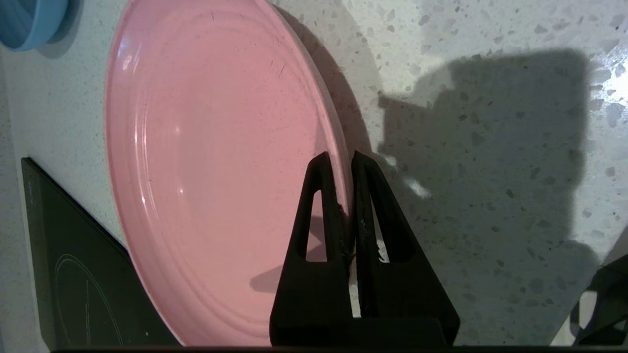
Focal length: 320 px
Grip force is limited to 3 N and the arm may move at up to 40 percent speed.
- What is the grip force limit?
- 3 N
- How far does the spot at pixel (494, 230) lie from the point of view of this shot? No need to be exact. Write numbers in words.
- One hundred twelve millimetres.
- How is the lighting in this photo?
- It is fairly dim, with some small bright reflections and soft shadows.
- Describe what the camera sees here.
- Black gripper fingers are at the rim of a pink plate over a pale speckled counter, with a black hob-like panel and part of a blue item at the left.
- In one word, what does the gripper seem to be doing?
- Grasping
